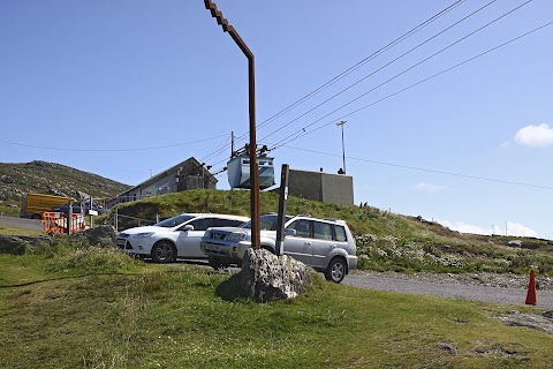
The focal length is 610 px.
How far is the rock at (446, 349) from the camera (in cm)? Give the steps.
Edge pixels: (437, 343), (457, 353)
Real span ≈ 26.3 cm
Span in pixels = √((457 − 437)² + (353 − 343)²) = 22 px
Depth = focal length × real span / span in pixels = 610 × 26.3 / 22 = 729.2 cm
